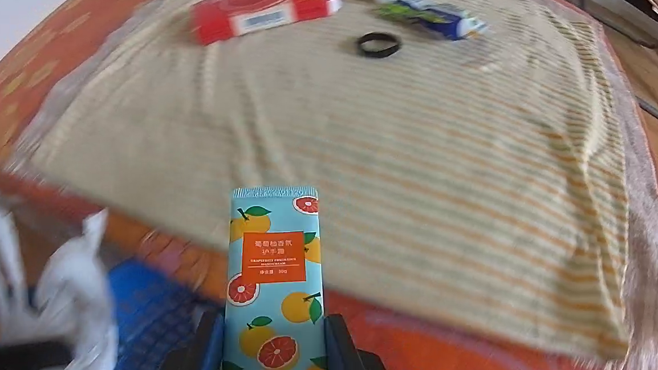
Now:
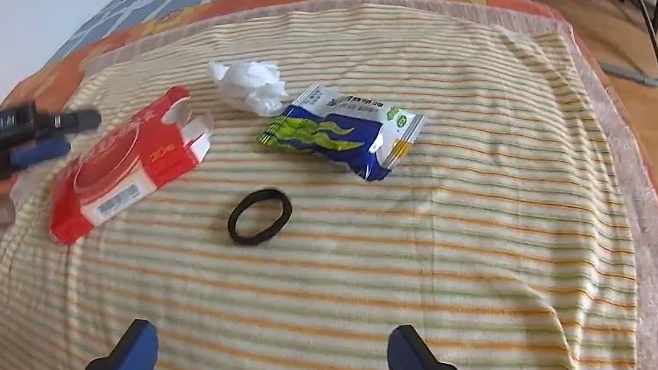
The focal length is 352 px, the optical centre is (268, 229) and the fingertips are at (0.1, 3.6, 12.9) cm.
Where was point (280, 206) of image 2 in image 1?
[391, 44]
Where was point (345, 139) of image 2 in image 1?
[440, 18]
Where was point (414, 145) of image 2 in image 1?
[480, 41]
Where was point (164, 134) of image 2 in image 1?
out of view
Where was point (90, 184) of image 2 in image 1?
[243, 5]
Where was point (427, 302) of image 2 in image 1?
[487, 109]
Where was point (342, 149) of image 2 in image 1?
[437, 22]
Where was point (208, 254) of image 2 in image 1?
[338, 57]
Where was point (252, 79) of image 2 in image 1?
out of view
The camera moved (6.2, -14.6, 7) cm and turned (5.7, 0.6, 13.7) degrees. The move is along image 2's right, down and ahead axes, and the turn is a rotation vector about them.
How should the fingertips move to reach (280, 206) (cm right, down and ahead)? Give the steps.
In image 1: (391, 44)
Lens distortion: too large to triangulate
Estimated depth: about 22.0 cm
Right of the camera = (x - centre x) * depth / focal length = (280 - 268) * 22.0 / 352 = 0.8 cm
Down from the camera = (y - centre y) * depth / focal length = (206 - 229) * 22.0 / 352 = -1.4 cm
Offset = (right, down, depth) - fingertips = (0.8, -1.4, 22.0) - (0.1, 3.6, 12.9) = (0.7, -5.0, 9.1) cm
Is that point where the fingertips would close? no
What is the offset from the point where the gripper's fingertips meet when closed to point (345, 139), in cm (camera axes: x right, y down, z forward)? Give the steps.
In image 1: (440, 18)
Lens distortion: too large to triangulate
Estimated depth: about 20.5 cm
Right of the camera: about 4.7 cm
Down from the camera: about -5.4 cm
Offset = (right, down, depth) - fingertips = (4.7, -5.4, 20.5) - (0.1, 3.6, 12.9) = (4.6, -9.0, 7.6) cm
Is that point where the fingertips would close? no
